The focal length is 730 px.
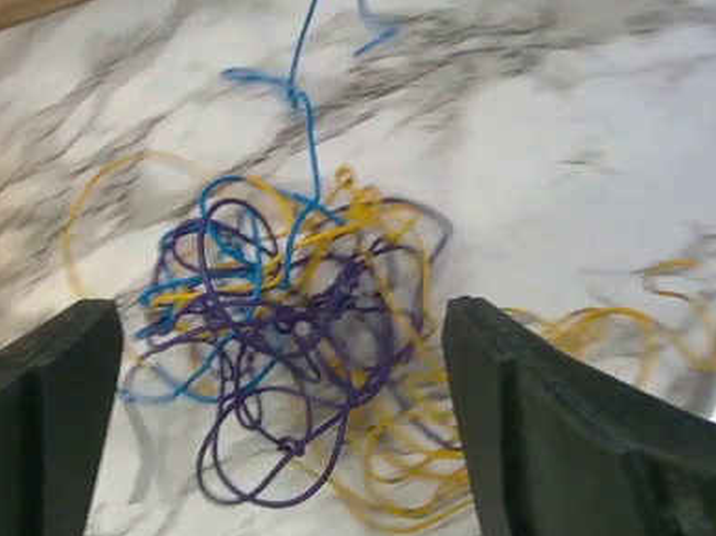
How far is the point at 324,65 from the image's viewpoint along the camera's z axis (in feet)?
1.035

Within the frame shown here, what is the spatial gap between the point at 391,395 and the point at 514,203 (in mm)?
86

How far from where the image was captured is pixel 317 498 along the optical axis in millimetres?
246

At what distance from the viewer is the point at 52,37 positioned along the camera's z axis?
0.349 meters

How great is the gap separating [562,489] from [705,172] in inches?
8.57

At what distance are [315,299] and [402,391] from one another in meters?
0.047

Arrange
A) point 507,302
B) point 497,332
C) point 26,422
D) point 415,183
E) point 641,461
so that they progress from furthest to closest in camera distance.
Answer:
point 415,183 → point 507,302 → point 497,332 → point 26,422 → point 641,461

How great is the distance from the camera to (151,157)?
31.0cm

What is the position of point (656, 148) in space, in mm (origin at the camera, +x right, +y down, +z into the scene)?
(112, -45, 276)

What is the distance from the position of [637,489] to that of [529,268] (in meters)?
0.202

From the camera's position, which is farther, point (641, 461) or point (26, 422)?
point (26, 422)

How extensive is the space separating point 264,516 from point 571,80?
0.204 m

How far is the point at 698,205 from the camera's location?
26.5 centimetres

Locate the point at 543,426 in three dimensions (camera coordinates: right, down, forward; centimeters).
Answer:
(2.3, 2.0, 9.4)

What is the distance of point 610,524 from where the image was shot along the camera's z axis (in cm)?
7.5

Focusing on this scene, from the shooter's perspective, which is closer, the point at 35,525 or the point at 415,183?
the point at 35,525

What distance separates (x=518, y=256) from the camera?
26.8 cm

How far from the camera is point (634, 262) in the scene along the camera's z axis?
0.261m

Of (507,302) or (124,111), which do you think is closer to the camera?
(507,302)

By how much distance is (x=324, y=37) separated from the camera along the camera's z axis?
322 millimetres

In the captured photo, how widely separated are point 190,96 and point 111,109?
39 mm

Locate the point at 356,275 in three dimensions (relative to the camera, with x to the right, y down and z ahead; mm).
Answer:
(-1, 3, 274)

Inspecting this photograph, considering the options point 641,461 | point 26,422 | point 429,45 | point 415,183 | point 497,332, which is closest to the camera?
point 641,461
